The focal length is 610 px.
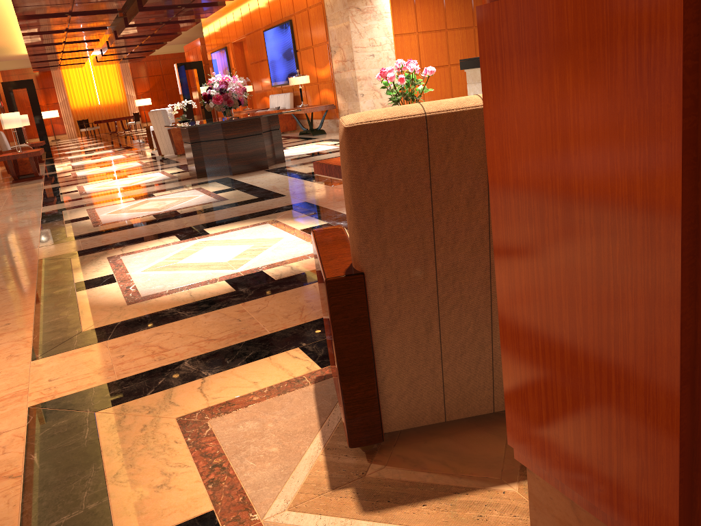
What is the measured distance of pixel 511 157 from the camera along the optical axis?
92 cm

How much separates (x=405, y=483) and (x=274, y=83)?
1536cm

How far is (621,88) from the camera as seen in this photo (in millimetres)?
714

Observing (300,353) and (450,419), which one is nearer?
(450,419)

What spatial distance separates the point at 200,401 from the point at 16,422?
681 mm

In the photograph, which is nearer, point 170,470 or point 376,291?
point 376,291

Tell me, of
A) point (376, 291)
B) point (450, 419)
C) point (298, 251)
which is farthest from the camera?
point (298, 251)

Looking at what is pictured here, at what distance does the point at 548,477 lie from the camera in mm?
1054

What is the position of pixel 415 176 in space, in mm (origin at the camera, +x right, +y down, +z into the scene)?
(157, -151, 1468)

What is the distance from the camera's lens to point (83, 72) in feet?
104

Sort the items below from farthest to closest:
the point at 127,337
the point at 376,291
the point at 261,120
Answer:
the point at 261,120
the point at 127,337
the point at 376,291

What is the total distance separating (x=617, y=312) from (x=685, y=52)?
0.33m

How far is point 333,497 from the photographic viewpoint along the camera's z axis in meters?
1.59

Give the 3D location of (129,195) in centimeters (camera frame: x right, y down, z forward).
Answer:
(-281, -55, 769)

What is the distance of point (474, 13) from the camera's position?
14342mm

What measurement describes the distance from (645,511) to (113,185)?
911 centimetres

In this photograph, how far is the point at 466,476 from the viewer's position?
1.60m

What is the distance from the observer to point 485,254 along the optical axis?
157 cm

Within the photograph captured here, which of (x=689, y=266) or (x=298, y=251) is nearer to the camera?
(x=689, y=266)

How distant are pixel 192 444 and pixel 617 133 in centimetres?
164

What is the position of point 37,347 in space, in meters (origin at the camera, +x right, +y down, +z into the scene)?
(-1.50, 0.52, 2.92)

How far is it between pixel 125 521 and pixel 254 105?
18684 mm

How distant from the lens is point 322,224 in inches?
185
